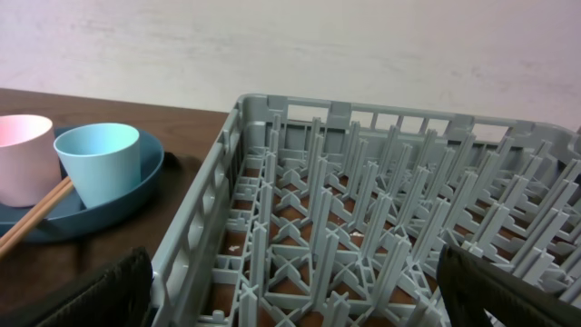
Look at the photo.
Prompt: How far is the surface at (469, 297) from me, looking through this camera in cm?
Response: 7.9 cm

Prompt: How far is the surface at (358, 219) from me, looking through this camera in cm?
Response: 34.2 cm

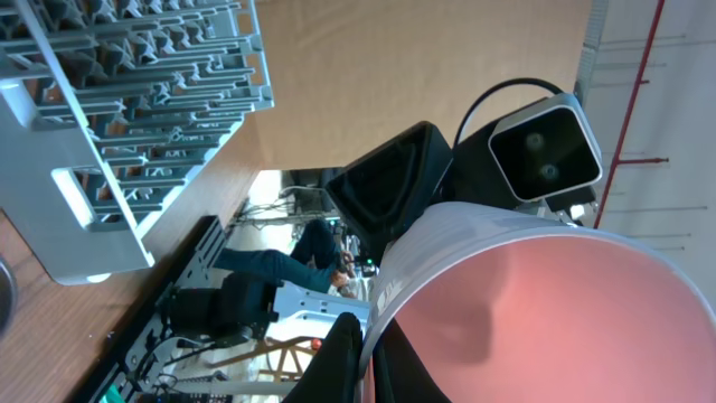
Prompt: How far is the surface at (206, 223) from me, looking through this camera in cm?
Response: 63.9 cm

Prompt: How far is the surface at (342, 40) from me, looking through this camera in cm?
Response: 83.3 cm

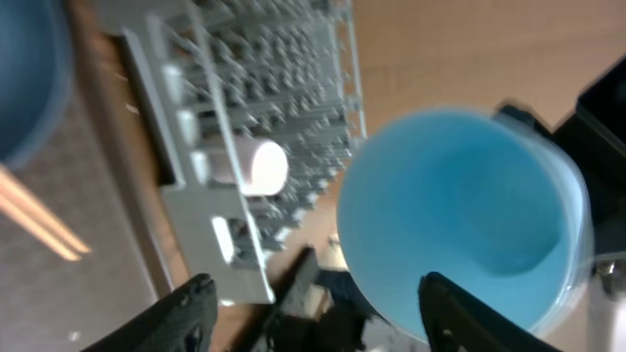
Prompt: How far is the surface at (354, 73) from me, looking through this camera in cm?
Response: 68.7 cm

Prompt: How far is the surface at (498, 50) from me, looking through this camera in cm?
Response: 72.8 cm

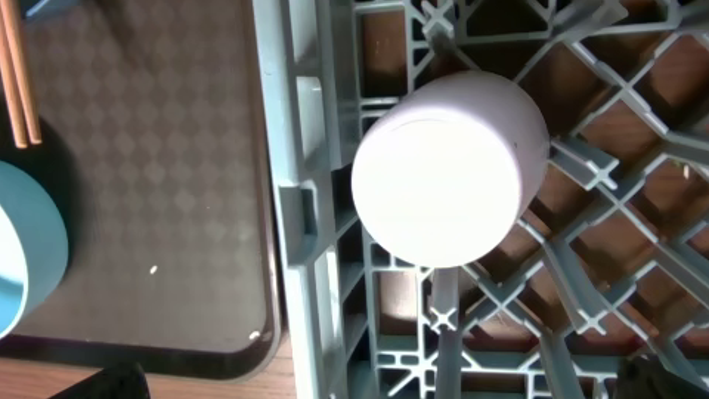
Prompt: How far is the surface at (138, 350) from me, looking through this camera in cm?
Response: 32.9 cm

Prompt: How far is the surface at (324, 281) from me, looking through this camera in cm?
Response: 20.3 cm

